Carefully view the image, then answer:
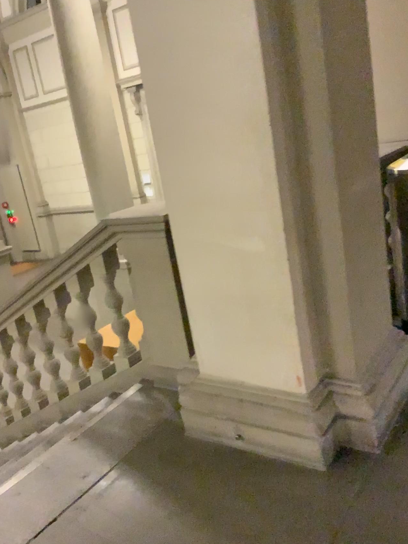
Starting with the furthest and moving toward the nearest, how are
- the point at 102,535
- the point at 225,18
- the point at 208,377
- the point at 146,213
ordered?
the point at 146,213
the point at 208,377
the point at 102,535
the point at 225,18

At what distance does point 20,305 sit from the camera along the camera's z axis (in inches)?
143

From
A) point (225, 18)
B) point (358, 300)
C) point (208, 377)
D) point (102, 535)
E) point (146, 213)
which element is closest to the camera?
point (225, 18)

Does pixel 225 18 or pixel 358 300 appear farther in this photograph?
pixel 358 300

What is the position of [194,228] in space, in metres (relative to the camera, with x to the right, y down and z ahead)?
(-0.04, -0.18, 2.16)

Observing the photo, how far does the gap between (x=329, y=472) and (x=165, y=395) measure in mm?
1094

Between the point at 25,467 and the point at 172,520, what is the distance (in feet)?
2.94

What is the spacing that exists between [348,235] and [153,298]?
119cm

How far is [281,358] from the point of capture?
2.12 metres

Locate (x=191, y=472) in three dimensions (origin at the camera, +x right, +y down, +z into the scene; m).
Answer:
(-0.05, 0.85, 2.18)

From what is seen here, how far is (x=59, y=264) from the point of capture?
10.7ft

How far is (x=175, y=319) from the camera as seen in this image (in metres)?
2.73

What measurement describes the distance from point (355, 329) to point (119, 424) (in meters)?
1.29

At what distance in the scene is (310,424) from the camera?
6.72ft

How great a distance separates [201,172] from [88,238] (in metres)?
1.26

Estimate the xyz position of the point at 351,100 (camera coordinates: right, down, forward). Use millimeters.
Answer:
(577, -673, 2028)

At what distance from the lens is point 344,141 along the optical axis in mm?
1991

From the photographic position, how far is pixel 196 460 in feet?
7.41

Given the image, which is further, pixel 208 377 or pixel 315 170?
pixel 208 377

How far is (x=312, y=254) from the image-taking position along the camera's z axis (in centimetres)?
209

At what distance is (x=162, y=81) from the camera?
2.01 meters

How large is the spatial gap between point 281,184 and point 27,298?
232 centimetres

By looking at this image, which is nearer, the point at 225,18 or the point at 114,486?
the point at 225,18
